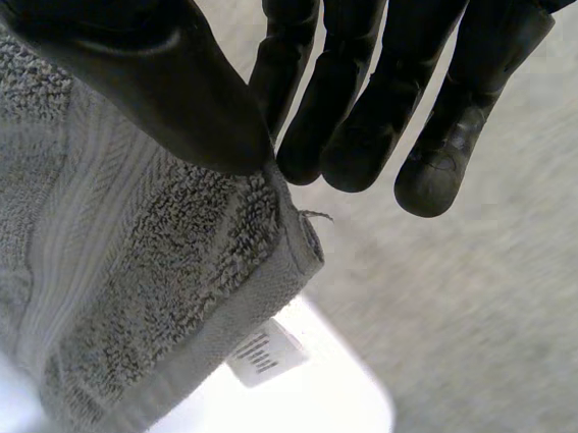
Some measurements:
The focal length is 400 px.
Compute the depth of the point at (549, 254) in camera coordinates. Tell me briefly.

0.623 m, roughly.

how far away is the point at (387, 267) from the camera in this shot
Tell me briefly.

0.718 m from the camera.

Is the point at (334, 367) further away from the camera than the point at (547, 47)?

Yes.

